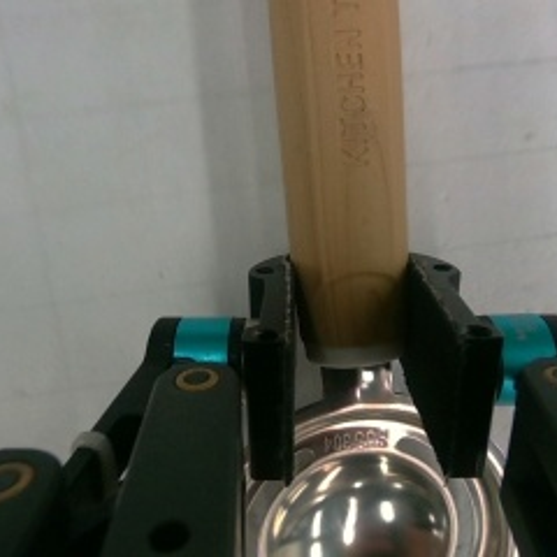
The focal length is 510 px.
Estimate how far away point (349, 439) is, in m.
0.096
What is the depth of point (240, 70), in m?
0.106
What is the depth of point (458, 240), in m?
0.115
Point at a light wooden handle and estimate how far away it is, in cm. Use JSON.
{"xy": [335, 35], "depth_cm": 8.1}
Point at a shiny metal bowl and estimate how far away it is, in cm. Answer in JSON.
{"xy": [367, 504], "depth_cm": 9.9}
